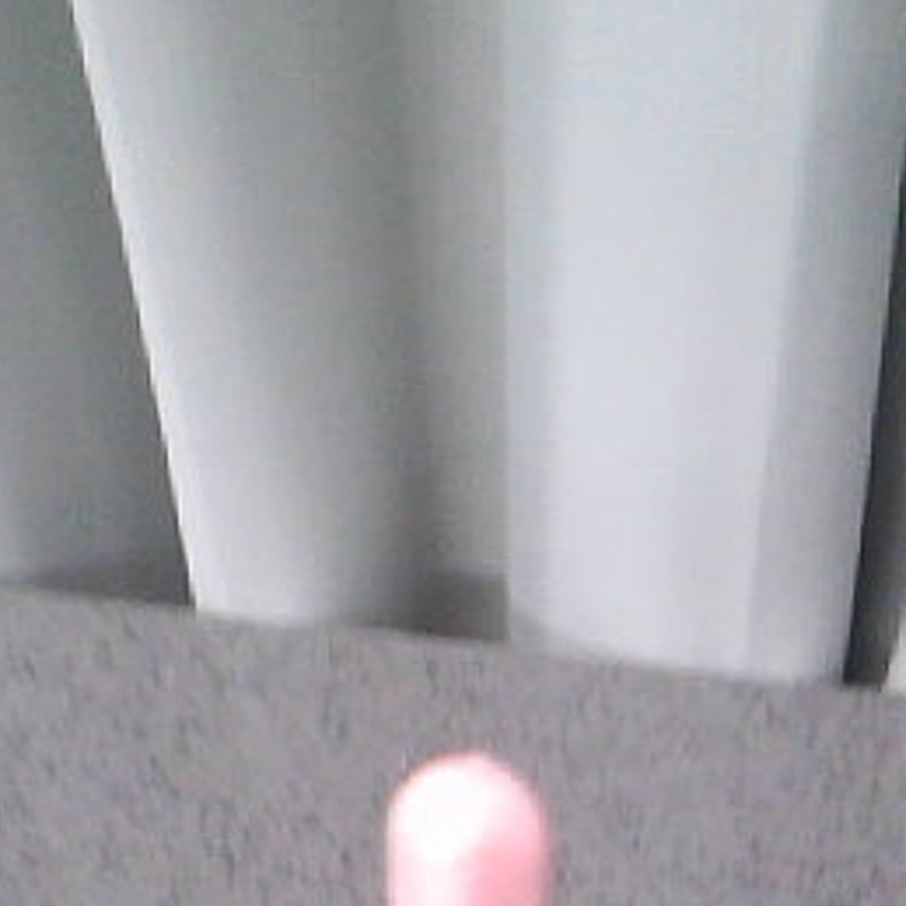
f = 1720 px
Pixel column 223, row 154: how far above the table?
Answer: 14.3 centimeters
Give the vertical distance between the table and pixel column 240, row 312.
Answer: 10.1 centimeters
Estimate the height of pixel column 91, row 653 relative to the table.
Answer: 0.0 centimeters
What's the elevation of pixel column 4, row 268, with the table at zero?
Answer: 9.0 centimeters
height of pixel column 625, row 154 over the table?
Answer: 14.6 centimeters
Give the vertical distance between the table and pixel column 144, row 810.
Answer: 0.0 centimeters
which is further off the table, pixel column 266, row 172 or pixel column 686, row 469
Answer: pixel column 266, row 172
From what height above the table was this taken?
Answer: 34.6 centimeters
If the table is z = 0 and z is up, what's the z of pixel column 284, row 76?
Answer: 15.7 centimeters
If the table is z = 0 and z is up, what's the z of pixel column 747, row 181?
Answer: 14.8 centimeters
